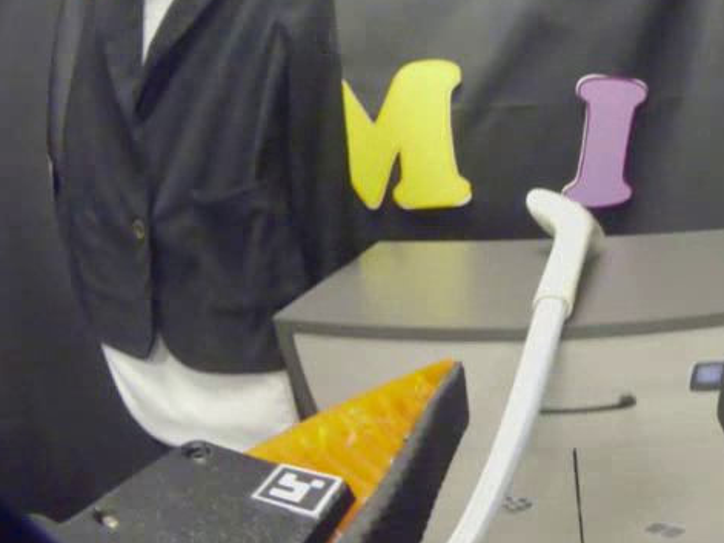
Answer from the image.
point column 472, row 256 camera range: 25.0 inches
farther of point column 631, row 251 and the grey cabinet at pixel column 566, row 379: point column 631, row 251
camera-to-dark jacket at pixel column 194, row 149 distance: 22.5 inches
